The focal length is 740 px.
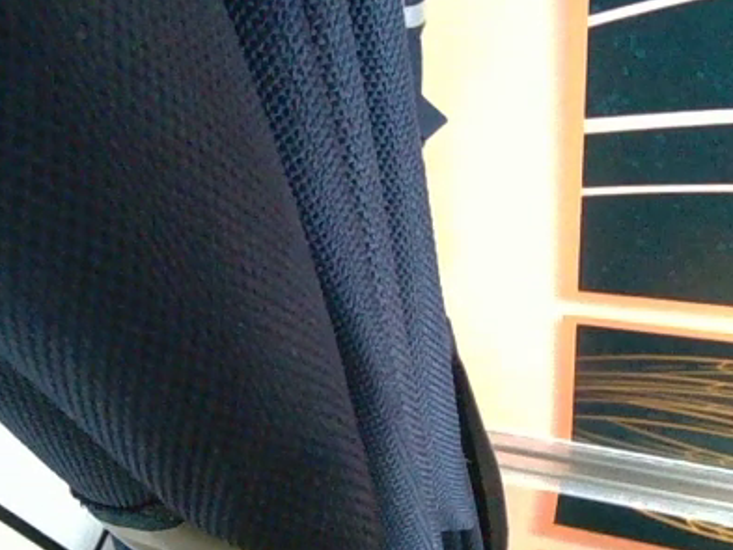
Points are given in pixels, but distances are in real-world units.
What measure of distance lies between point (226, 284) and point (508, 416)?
2.449ft

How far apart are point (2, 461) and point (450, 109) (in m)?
0.356

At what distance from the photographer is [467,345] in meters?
0.694

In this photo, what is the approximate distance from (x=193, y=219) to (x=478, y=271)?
1.803 ft

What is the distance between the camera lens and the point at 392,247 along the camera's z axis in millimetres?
107

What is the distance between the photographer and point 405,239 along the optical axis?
0.358 feet

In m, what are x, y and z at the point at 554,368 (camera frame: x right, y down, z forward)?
(0.168, 0.085, 0.682)

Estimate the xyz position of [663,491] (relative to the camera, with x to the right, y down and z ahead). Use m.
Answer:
(0.294, 0.216, 0.754)

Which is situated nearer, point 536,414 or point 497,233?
point 497,233

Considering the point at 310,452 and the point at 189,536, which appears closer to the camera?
the point at 310,452

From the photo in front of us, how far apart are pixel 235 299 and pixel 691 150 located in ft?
1.497

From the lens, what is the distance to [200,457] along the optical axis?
0.063 m

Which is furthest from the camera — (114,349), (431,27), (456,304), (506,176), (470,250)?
(456,304)

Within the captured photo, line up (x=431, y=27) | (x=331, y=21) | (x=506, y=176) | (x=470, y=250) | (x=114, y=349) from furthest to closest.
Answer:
(x=470, y=250)
(x=506, y=176)
(x=431, y=27)
(x=331, y=21)
(x=114, y=349)

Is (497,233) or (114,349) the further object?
(497,233)

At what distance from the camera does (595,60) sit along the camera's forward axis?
1.415 feet

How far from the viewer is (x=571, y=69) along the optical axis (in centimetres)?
43.8

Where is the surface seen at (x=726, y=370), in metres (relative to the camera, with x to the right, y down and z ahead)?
(0.286, 0.077, 0.617)

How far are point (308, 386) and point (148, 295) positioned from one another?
0.017 metres

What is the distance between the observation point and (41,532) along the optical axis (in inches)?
8.07

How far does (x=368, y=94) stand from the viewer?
0.319 ft

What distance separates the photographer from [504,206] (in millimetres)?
534
